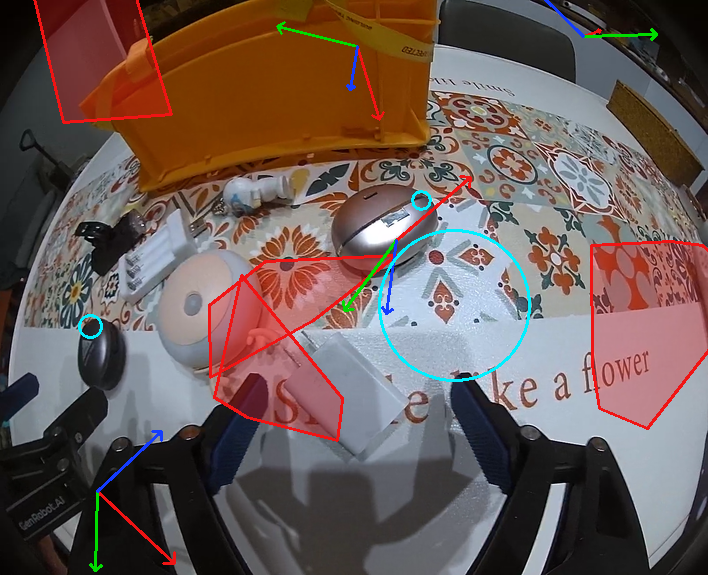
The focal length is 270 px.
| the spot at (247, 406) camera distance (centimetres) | 8.9 |
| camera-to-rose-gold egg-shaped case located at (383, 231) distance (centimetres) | 13.5 |
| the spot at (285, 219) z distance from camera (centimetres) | 17.9 |
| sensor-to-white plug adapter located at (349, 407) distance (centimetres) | 11.0 |
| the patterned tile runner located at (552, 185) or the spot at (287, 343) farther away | patterned tile runner located at (552, 185) |
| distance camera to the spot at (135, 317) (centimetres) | 16.0 |
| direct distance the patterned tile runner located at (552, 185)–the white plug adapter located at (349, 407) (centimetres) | 24.1 |
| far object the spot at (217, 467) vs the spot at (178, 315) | spot at (178, 315) |
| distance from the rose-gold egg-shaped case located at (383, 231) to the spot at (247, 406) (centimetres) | 10.3 |
